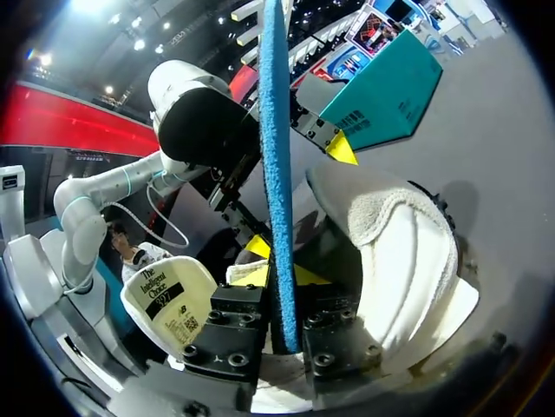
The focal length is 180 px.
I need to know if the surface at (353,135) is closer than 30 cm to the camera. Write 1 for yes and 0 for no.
0
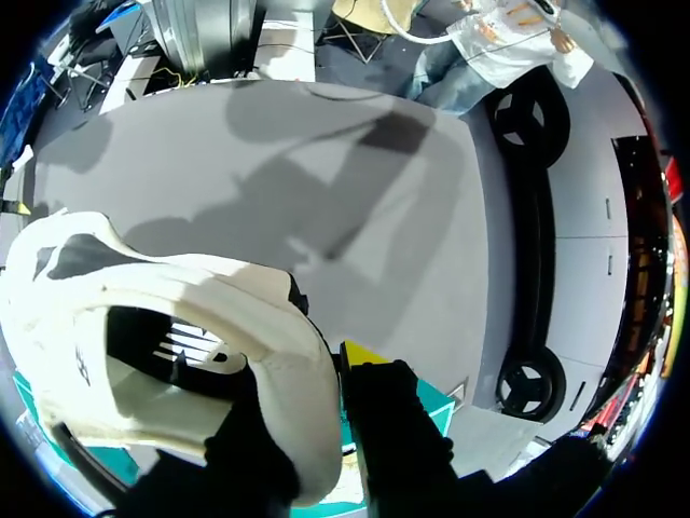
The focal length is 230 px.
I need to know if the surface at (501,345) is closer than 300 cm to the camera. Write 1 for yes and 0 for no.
1
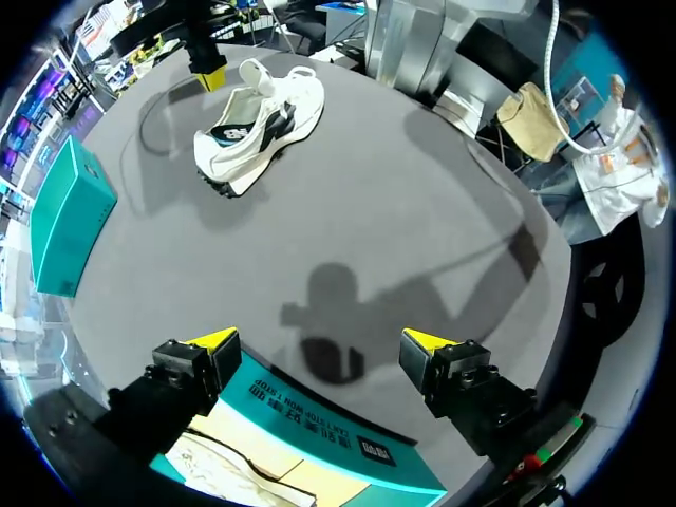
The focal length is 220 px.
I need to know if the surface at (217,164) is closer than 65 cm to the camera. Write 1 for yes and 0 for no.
1
